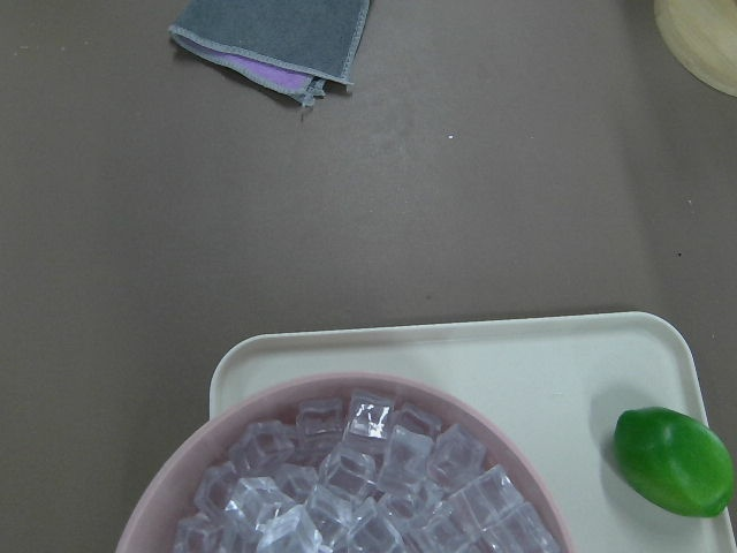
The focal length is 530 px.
Q: What's the difference between how far the spot at (712,78) is and how far the spot at (639,475) is from the camera, in m? Format: JSON
A: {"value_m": 0.109}
Q: Can you tell how far the spot at (394,522) is from the camera, in m? Format: JSON
A: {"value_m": 0.252}
Q: Is the spot at (645,181) farther from the camera than the spot at (57,469), or is it the other way around? Format: JSON
A: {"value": "spot at (645,181)"}
Q: Which has more distance from the camera: the spot at (513,241) or the spot at (188,514)? Format: JSON
A: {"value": "spot at (513,241)"}
Q: Please determine how far apart the spot at (645,181) and the spot at (394,522) are. In m, please. Format: JSON
A: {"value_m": 0.304}
Q: what's the real distance the spot at (188,514) to the spot at (57,469)
In m, please. Format: JSON
A: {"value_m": 0.115}
